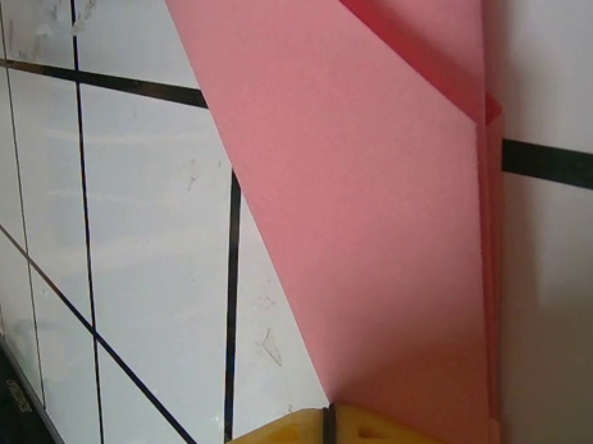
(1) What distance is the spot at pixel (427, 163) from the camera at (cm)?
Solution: Roughly 6.7 cm
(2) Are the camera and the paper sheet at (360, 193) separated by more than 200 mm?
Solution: No
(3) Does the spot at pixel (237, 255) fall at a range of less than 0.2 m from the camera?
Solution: Yes
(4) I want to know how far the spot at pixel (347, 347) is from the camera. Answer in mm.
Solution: Roughly 84 mm
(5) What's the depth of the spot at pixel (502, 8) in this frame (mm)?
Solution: Roughly 62 mm
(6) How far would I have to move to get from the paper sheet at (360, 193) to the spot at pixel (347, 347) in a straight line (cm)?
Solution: Roughly 2.7 cm
